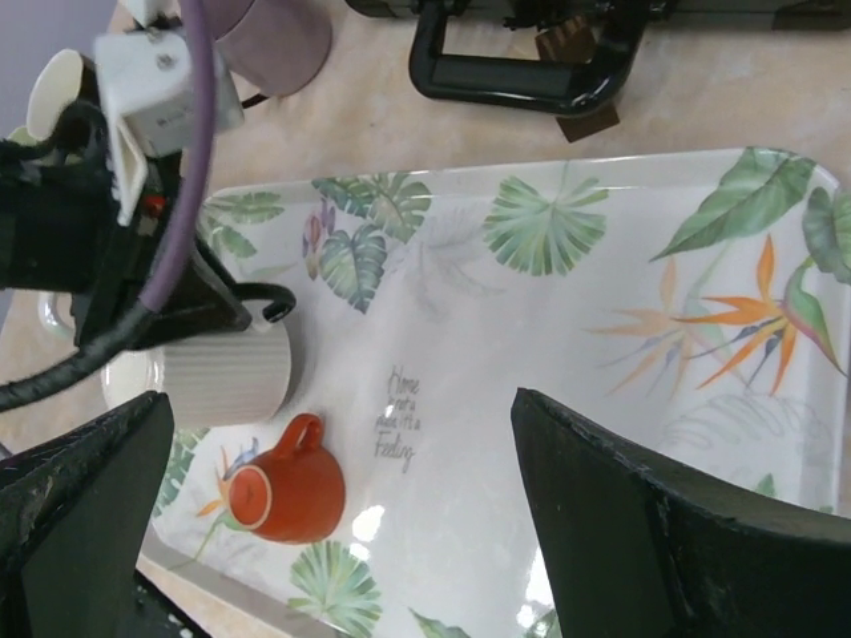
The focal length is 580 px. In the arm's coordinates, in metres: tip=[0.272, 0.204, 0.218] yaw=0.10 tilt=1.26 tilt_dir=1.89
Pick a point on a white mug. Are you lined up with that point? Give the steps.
White mug: pixel (221, 372)
Spot straight below the gripper: (550, 459)
Offset right in the picture ~ -0.171 m
Offset up in the picture ~ 0.053 m
Picture right, in the arm's axes = (cos(yaw), sin(yaw)) = (cos(0.10), sin(0.10)) = (0.995, 0.100)
Picture up, in the arm's axes = (-sin(yaw), cos(yaw)) = (-0.100, 0.995)
Move = offset right * picture right + offset up * picture up = -0.171 * (0.995, 0.100) + 0.053 * (-0.100, 0.995) = (-0.175, 0.036) m
Target = tip + move = (0.272, 0.204) + (-0.175, 0.036) = (0.097, 0.240) m
Distance to move = sqrt((-0.175)**2 + 0.036**2) = 0.179 m
Lined up (within 0.02 m)? 0.179 >= 0.02, so no
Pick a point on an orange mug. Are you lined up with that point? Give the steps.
Orange mug: pixel (287, 485)
Spot straight below the gripper: (550, 459)
Offset right in the picture ~ -0.146 m
Offset up in the picture ~ -0.011 m
Picture right, in the arm's axes = (cos(yaw), sin(yaw)) = (cos(0.10), sin(0.10)) = (0.995, 0.100)
Picture up, in the arm's axes = (-sin(yaw), cos(yaw)) = (-0.100, 0.995)
Move = offset right * picture right + offset up * picture up = -0.146 * (0.995, 0.100) + (-0.011) * (-0.100, 0.995) = (-0.144, -0.026) m
Target = tip + move = (0.272, 0.204) + (-0.144, -0.026) = (0.128, 0.178) m
Distance to move = sqrt((-0.144)**2 + (-0.026)**2) = 0.146 m
Lined up (within 0.02 m)? 0.146 >= 0.02, so no
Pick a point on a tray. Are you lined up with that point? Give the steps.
Tray: pixel (628, 285)
Spot straight below the gripper: (550, 459)
Offset right in the picture ~ 0.050 m
Offset up in the picture ~ 0.087 m
Picture right, in the arm's axes = (cos(yaw), sin(yaw)) = (cos(0.10), sin(0.10)) = (0.995, 0.100)
Picture up, in the arm's axes = (-sin(yaw), cos(yaw)) = (-0.100, 0.995)
Move = offset right * picture right + offset up * picture up = 0.050 * (0.995, 0.100) + 0.087 * (-0.100, 0.995) = (0.041, 0.092) m
Target = tip + move = (0.272, 0.204) + (0.041, 0.092) = (0.313, 0.296) m
Distance to move = sqrt(0.041**2 + 0.092**2) = 0.101 m
Lined up (within 0.02 m)? 0.101 >= 0.02, so no
